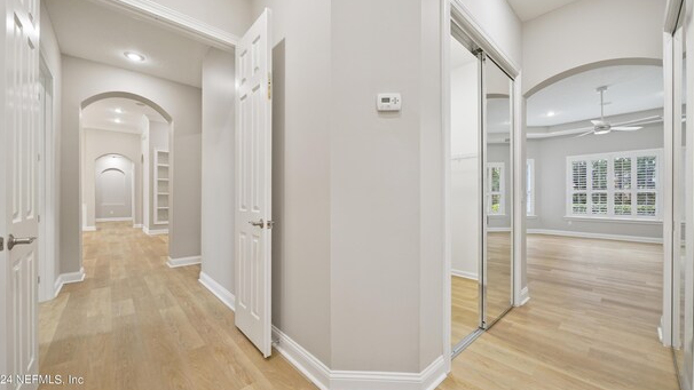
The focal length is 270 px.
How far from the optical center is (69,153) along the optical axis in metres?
3.55

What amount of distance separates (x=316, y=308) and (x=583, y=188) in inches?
375

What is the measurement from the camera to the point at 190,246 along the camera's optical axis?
4.40 meters

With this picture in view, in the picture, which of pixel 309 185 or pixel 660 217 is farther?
pixel 660 217

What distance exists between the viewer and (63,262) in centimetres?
346

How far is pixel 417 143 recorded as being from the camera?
1578 mm

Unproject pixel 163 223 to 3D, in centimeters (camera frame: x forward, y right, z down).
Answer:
(734, -501, 77)

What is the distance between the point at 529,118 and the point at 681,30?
20.5 feet

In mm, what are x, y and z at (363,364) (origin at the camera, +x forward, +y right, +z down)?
(1600, 94, 986)

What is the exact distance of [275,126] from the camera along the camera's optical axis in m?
2.13

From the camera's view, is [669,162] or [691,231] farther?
[669,162]

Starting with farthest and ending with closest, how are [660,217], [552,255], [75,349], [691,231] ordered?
[660,217]
[552,255]
[75,349]
[691,231]

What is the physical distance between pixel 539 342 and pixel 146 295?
3938 mm

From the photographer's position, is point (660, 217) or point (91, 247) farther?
point (660, 217)

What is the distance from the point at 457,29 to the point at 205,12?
2.06 m

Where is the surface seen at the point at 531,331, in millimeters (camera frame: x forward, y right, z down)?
(2400, 1602, 1180)

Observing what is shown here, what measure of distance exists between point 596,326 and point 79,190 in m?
6.14

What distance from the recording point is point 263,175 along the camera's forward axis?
74.8 inches

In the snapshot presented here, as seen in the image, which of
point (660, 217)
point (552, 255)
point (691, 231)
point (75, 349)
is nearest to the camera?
point (691, 231)

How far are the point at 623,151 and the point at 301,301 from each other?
9539 mm

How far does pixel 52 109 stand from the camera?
3.04 metres

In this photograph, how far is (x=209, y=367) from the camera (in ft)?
6.01

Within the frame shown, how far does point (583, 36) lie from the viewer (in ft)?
9.18
